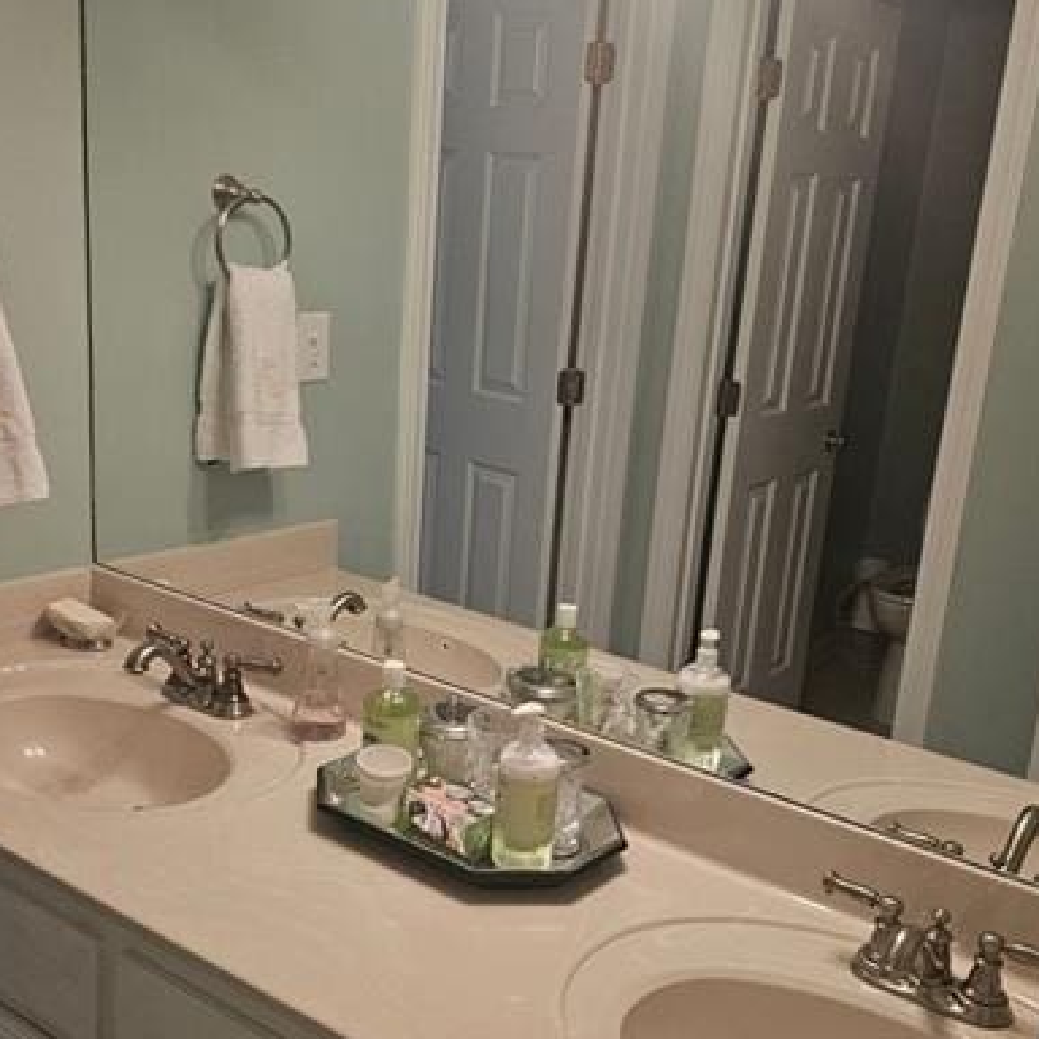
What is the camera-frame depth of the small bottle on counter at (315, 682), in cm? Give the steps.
Edges: (318, 625), (318, 743)
Physical span parallel to the image plane ≈ 15.3 cm
Apparent span = 743 - 625 = 118 px
Focal length ≈ 1350 px
Depth = focal length × physical span / apparent span = 1350 × 15.3 / 118 = 175.0 cm
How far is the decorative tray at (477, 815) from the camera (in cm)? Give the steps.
Edges: (314, 803), (626, 850)
Physical span parallel to the image plane ≈ 33.0 cm
Apparent span = √((626 - 314)² + (850 - 803)²) = 316 px
Depth = focal length × physical span / apparent span = 1350 × 33.0 / 316 = 141.0 cm
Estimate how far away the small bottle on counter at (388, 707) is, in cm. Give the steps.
Edges: (396, 659), (390, 745)
Physical span parallel to the image plane ≈ 10.2 cm
Apparent span = √((396 - 390)² + (745 - 659)²) = 86 px
Depth = focal length × physical span / apparent span = 1350 × 10.2 / 86 = 160.1 cm
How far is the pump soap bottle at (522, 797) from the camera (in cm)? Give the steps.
Edges: (534, 704), (518, 868)
Physical span parallel to the image plane ≈ 16.7 cm
Apparent span = √((534 - 518)² + (868 - 704)²) = 165 px
Depth = focal length × physical span / apparent span = 1350 × 16.7 / 165 = 136.6 cm
